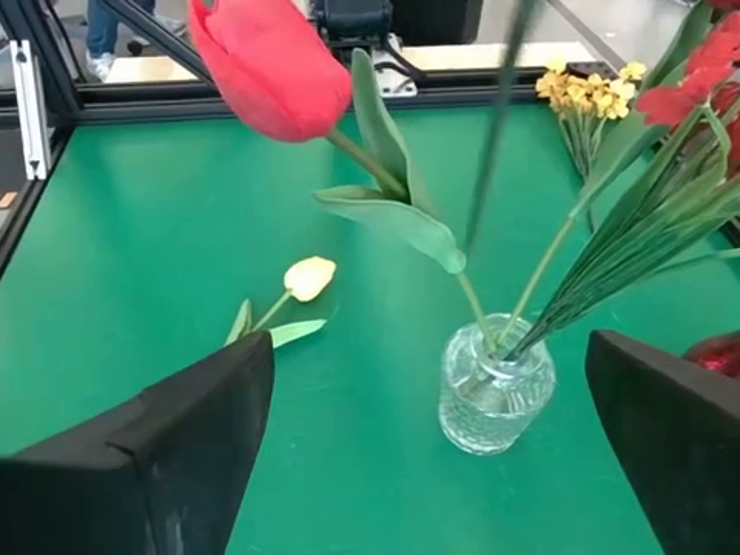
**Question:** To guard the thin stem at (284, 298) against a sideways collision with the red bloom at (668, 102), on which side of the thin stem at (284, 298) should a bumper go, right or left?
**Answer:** right

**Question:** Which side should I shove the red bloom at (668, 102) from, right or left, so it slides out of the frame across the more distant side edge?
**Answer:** right

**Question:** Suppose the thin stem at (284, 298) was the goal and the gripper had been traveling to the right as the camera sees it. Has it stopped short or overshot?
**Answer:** overshot

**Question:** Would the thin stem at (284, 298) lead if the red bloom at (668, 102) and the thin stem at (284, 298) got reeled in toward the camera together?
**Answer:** no

